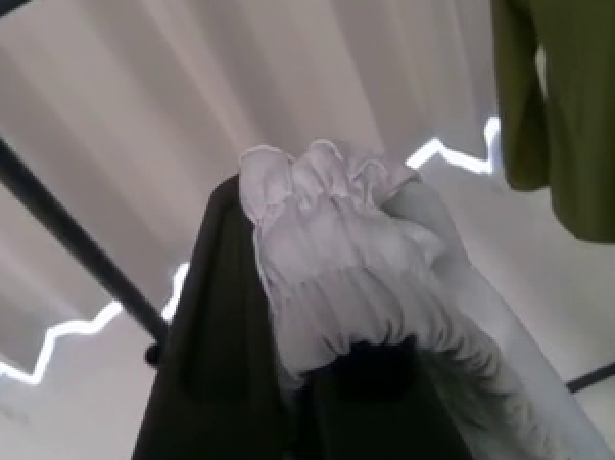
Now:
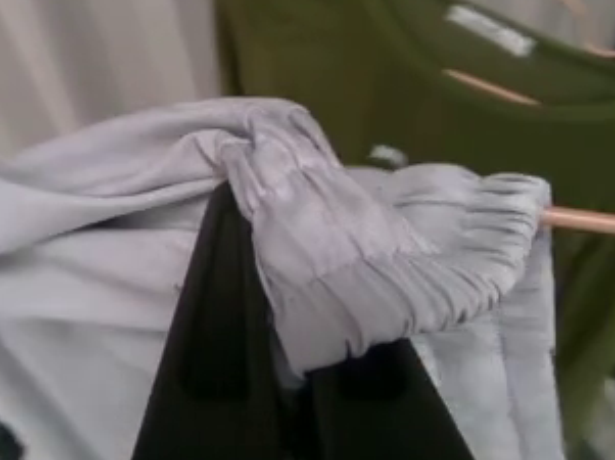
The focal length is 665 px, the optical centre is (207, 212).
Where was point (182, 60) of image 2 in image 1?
[333, 27]
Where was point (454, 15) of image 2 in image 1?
out of view
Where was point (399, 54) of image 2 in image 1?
out of view
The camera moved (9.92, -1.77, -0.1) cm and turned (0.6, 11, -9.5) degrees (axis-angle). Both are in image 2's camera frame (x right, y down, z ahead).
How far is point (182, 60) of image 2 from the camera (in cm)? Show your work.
Match in image 1: (333, 27)
Lens distortion: small
Without the rotation = (333, 27) rotated by (-0.6, -11, 9.5) degrees = (232, 51)
Parallax in x = 232 − 182 = 50 px
Pixels from centre = 232 − 207 = 25 px
Depth = (focal length × move right − pixels from centre × move ahead) ÷ parallax = (665 × 9.92 − 25 × (-0.1)) ÷ 50 = (6596.8 − (-2.5)) ÷ 50 = 6599.3 ÷ 50 = 132.0 cm
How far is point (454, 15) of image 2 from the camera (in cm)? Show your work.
Match in image 1: out of view, so can't triangulate
Estimated depth ≈ 49.3 cm
